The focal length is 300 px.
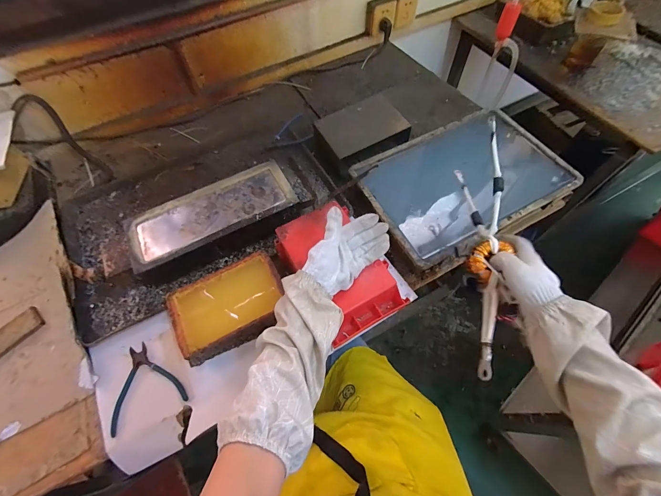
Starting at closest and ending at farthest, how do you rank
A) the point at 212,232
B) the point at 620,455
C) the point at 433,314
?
1. the point at 620,455
2. the point at 212,232
3. the point at 433,314

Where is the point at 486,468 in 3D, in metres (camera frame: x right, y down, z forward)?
(0.577, 0.815, 1.099)

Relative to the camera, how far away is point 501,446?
3.362 ft

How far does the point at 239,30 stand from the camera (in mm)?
845

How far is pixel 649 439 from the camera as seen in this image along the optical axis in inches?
10.98

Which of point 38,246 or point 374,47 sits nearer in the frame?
point 38,246

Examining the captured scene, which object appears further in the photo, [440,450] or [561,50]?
[561,50]

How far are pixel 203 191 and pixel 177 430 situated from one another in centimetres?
45.8

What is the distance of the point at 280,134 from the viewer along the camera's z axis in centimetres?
81.9

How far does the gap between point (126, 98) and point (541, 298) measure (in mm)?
1074

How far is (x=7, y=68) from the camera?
0.674 metres

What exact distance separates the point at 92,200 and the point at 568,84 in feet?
4.650

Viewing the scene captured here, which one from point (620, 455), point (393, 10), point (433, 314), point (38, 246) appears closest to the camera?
point (620, 455)

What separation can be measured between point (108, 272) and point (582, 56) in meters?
1.444

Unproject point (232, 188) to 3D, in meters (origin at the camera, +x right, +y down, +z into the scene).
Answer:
(-0.212, -0.129, 0.644)

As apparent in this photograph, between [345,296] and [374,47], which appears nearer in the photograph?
[345,296]

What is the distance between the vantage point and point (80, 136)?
2.736ft

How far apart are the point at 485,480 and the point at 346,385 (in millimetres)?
931

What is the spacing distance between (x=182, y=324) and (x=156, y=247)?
0.541 feet

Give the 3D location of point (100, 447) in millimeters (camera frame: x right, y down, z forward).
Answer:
(-395, 342, 510)

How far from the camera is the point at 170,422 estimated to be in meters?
0.511

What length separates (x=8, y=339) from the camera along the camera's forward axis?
60.3 centimetres

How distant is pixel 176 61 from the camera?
828 mm
